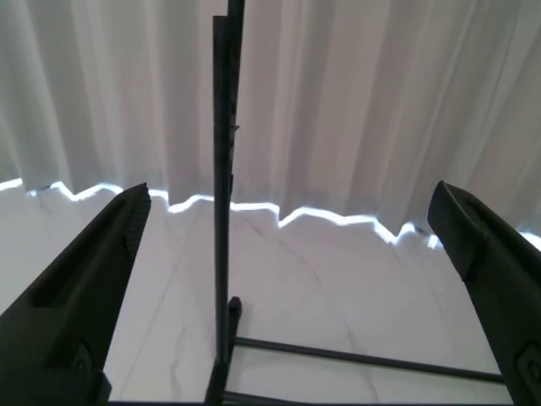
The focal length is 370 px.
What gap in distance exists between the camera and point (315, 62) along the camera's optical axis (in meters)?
1.131

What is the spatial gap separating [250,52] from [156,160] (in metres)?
0.554

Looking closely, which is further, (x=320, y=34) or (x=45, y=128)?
(x=45, y=128)

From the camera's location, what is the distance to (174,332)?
0.927 meters

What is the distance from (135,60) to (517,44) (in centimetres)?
113.7

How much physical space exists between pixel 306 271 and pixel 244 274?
198mm

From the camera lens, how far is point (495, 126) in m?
1.176

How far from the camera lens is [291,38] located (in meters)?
1.094

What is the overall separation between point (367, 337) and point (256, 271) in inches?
14.81

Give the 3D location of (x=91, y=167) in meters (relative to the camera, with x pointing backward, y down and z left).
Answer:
(-1.400, -0.138, 0.696)

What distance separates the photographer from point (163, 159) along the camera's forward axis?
4.316 feet

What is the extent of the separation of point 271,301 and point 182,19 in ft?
2.885

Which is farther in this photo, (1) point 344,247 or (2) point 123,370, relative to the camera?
(1) point 344,247

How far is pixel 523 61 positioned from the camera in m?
1.054

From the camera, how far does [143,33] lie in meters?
1.123

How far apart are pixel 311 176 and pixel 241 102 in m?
0.377

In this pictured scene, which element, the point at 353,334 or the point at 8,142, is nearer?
the point at 353,334

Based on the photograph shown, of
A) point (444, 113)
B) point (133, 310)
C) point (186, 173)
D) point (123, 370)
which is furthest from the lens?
point (186, 173)

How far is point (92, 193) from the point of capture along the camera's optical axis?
1.402m

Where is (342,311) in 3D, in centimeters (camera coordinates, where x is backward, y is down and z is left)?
(-104.1, 31.1, -20.4)

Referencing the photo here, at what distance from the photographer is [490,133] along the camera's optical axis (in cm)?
119.5

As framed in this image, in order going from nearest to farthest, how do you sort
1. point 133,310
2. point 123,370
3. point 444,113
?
point 123,370
point 133,310
point 444,113

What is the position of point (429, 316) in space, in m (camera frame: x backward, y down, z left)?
(-1.056, 0.327, -0.460)
